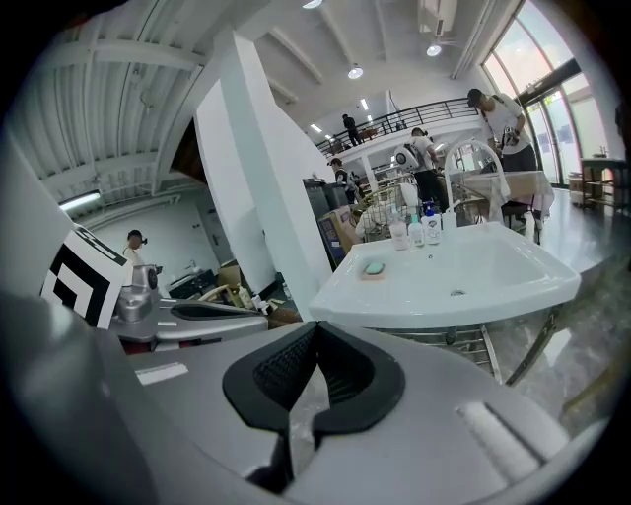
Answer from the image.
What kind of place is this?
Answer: It's a bright, high-ceilinged indoor space with an upper level and large windows.
Check which of the spot at column 201, row 233 and the spot at column 299, row 256 is farther from the camera.
Answer: the spot at column 201, row 233
Is it the soap at column 374, row 267 or the spot at column 336, row 229 that's closer to the camera?
Answer: the soap at column 374, row 267
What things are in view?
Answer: There's a white sink with bottles and a green bar on it, a gripper, several people, a pillar, a railing and a black-and-white marker.
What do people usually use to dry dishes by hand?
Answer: A tea towel
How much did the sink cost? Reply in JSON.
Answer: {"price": null, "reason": "can't tell from the photo"}
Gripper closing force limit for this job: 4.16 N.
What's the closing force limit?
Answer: The closing force limit is 4.16 N.
